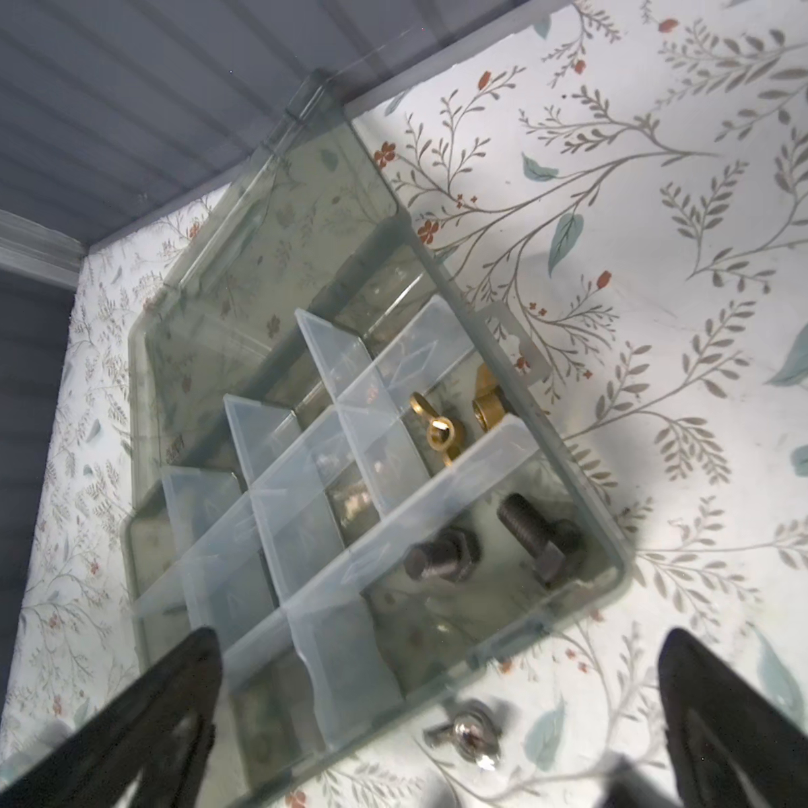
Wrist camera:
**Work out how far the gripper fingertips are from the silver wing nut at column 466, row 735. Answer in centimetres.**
about 16 cm

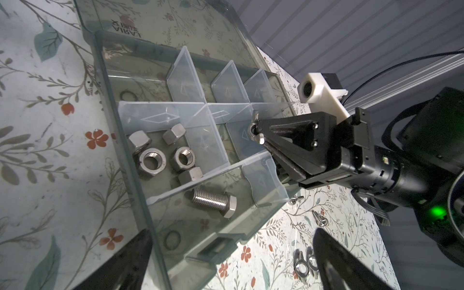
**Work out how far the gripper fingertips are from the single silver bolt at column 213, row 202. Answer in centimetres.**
about 8 cm

